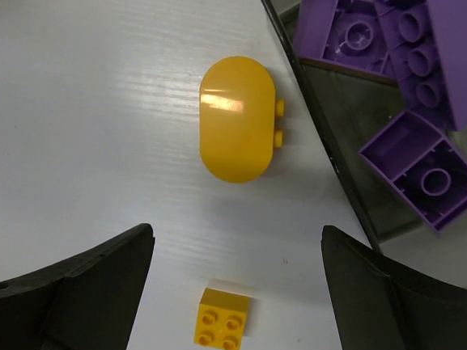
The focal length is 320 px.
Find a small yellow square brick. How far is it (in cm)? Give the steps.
Pixel: (222, 318)
Edges: (215, 348), (227, 292)
Size in pixels = √((227 − 215)² + (348 − 292)²) = 57 px
True size ≈ 3.6 cm
Depth = focal length × true size / size in pixels = 320 × 3.6 / 57 = 20.2 cm
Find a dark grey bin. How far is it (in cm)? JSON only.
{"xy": [348, 106], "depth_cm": 18.2}
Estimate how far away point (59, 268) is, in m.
0.091
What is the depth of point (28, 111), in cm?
20.0
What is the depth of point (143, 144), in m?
0.199
